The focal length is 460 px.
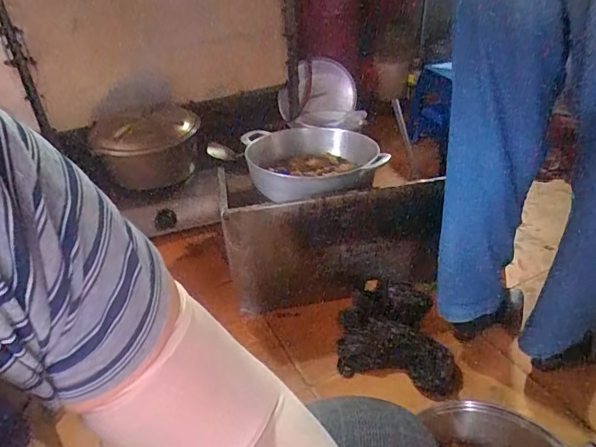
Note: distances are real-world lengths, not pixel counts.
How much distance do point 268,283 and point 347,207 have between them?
272mm

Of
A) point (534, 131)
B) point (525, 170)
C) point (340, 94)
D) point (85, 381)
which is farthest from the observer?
point (340, 94)

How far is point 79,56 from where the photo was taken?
148.3cm

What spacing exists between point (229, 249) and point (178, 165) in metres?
0.611

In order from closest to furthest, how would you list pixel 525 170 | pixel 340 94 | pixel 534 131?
pixel 534 131 < pixel 525 170 < pixel 340 94

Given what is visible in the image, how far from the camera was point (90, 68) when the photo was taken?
148.1 centimetres

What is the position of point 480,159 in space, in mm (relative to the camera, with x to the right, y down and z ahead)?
(306, -107, 778)

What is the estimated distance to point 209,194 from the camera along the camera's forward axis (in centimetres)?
159.5

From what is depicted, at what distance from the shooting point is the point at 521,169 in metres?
0.782

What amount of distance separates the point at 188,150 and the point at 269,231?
2.038ft

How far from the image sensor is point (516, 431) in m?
0.695

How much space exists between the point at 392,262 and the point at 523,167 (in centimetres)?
39.2

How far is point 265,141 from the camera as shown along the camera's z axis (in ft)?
4.283

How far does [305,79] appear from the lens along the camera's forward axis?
82.24 inches

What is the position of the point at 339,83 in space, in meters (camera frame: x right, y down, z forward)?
(0.179, -0.608, 2.020)

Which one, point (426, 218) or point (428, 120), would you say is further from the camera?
point (428, 120)

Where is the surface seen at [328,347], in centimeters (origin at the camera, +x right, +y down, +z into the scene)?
(7.0, 28.1, 104.6)

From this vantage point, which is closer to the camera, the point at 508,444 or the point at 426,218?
the point at 508,444

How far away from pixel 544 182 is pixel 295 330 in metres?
1.114

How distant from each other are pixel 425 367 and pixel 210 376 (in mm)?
779

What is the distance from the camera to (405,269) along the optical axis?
109.8cm

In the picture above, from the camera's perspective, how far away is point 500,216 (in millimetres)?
870

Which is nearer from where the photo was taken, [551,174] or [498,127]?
[498,127]
